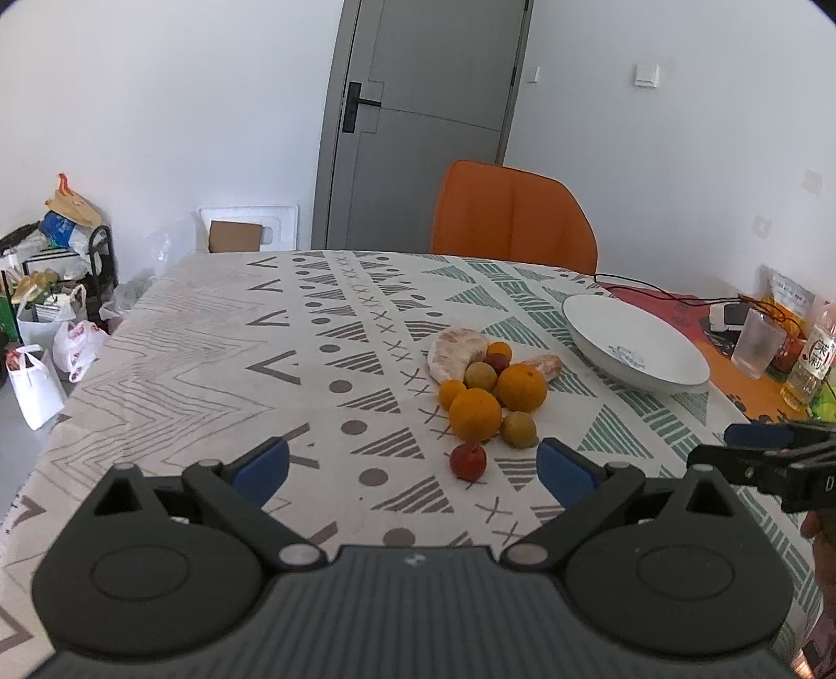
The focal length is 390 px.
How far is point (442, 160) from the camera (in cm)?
168.1
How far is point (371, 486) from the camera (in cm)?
22.9
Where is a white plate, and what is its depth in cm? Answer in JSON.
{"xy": [625, 340], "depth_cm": 45.9}
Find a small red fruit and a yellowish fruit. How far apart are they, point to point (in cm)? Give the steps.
Small red fruit: pixel (468, 460), depth ≈ 24.1 cm
Yellowish fruit: pixel (474, 413), depth ≈ 26.7 cm
Difference across the image ≈ 2.8 cm
Depth difference = 26.7 - 24.1 = 2.6 cm
Total distance = √(difference across the image² + depth difference²) = √(2.8² + 2.6²) = 3.8 cm
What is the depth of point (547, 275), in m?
0.650
